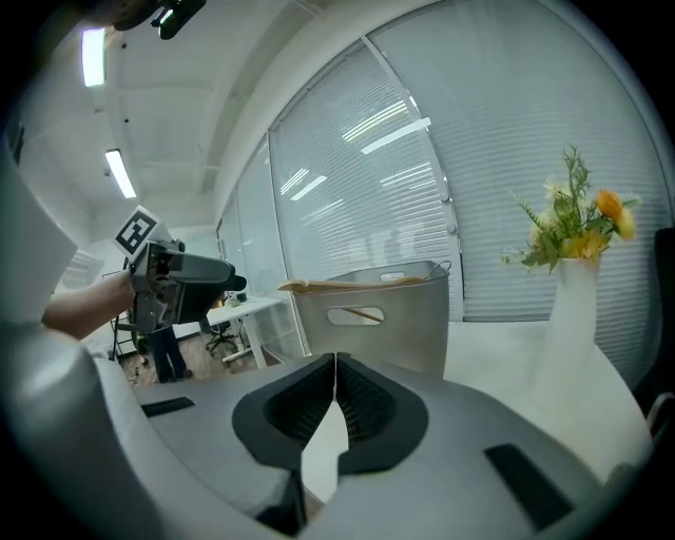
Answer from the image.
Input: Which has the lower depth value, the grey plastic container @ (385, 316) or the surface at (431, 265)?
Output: the grey plastic container @ (385, 316)
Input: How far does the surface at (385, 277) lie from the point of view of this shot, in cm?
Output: 53.8 cm
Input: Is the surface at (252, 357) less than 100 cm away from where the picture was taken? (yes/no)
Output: no
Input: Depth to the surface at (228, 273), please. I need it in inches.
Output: 6.7 in
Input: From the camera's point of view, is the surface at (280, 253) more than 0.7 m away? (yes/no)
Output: yes
